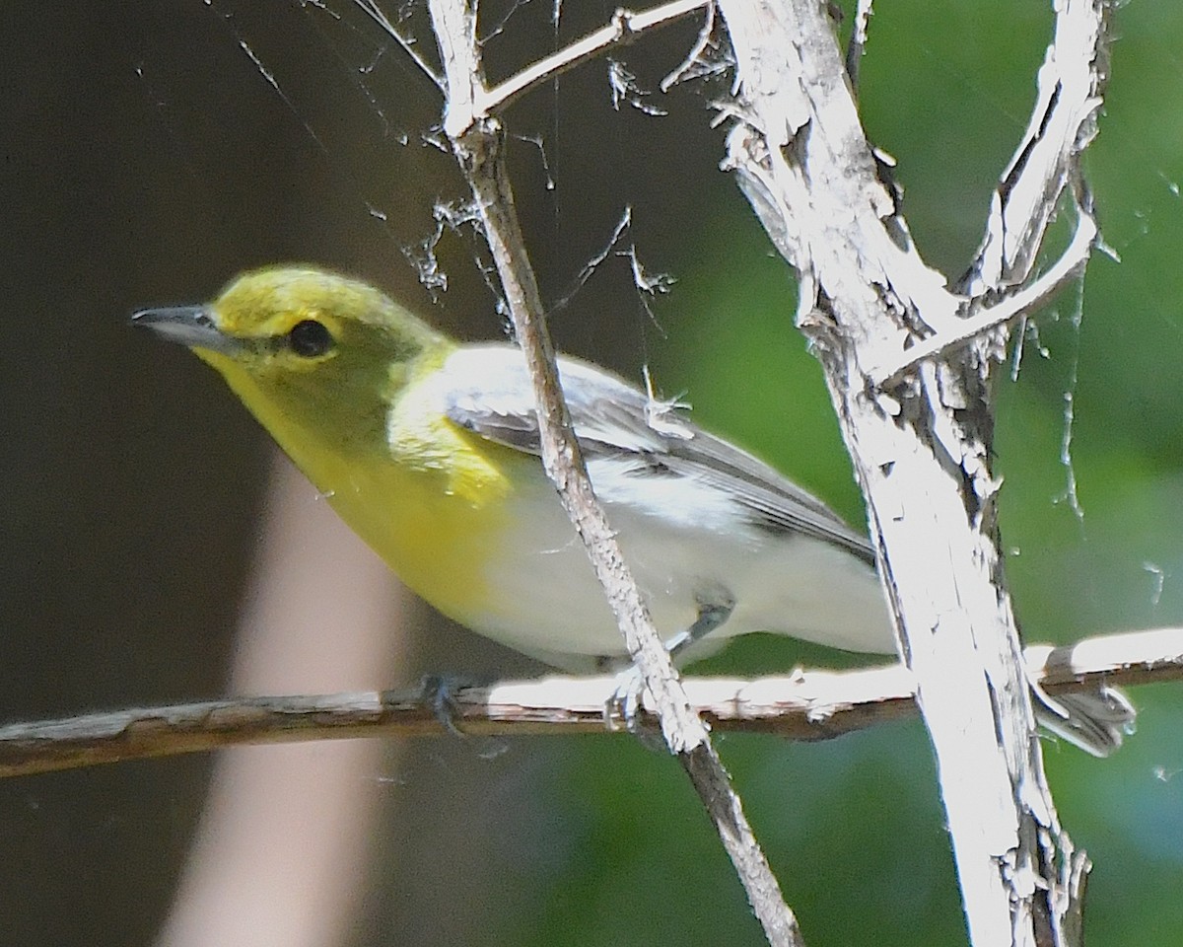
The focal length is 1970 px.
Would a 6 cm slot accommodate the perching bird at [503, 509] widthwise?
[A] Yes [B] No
A
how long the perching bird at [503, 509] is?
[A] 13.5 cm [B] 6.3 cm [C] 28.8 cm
A
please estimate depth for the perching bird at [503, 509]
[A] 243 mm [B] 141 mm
A
